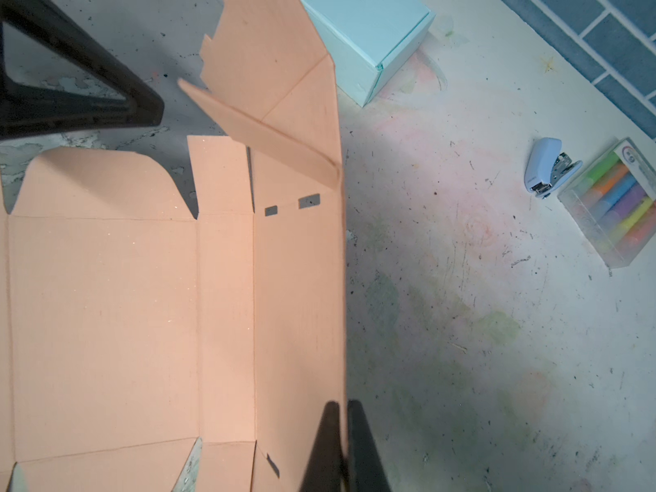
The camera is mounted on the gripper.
Operator: What's the z-distance of point <56, 110> from the camera?
A) 85 millimetres B) 228 millimetres C) 140 millimetres D) 373 millimetres
Robot: C
Operator: point <19, 424> vs point <567, 464>, which is further away
A) point <567, 464> B) point <19, 424>
Robot: A
Operator: Tell me the distance from the camera to point <342, 101>.
A) 633 millimetres B) 288 millimetres
Robot: B
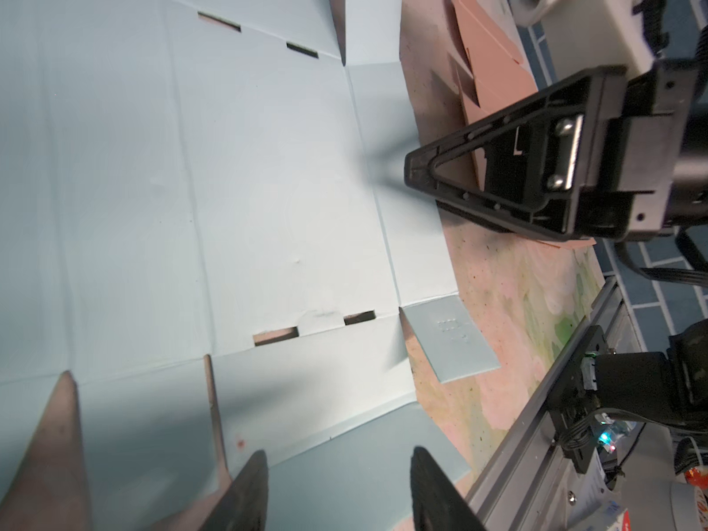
Operator: What's the z-distance of point <4, 130> from the camera?
A) 21 millimetres B) 91 millimetres C) 190 millimetres D) 43 millimetres
Robot: B
Operator: point <402, 410> vs point <665, 394>, which is further away
A) point <402, 410> B) point <665, 394>
Robot: B
Operator: Tell me the distance from the camera to point <172, 369>.
A) 101 millimetres B) 248 millimetres C) 158 millimetres
Robot: A
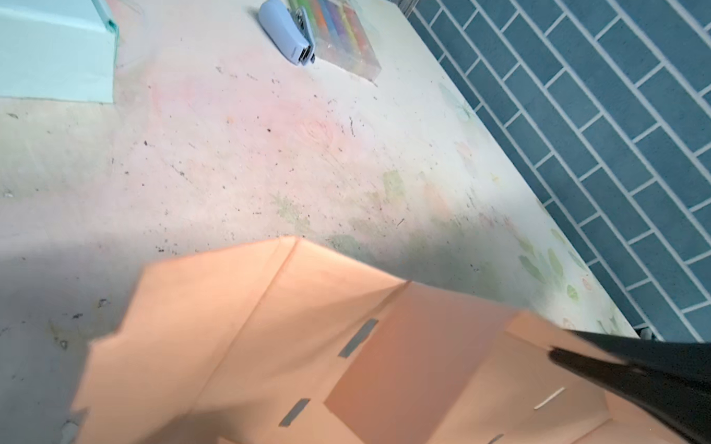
Operator: What's the z-distance of point <37, 124> from the camera?
A) 187 millimetres B) 24 millimetres C) 94 millimetres D) 47 millimetres
Robot: A
Operator: point <63, 250> vs point <696, 352>, which is further away
A) point <63, 250> B) point <696, 352>
Robot: A
Operator: Tell me the distance from the camera to point <20, 61>.
A) 181 millimetres B) 281 millimetres C) 117 millimetres D) 437 millimetres
Robot: A
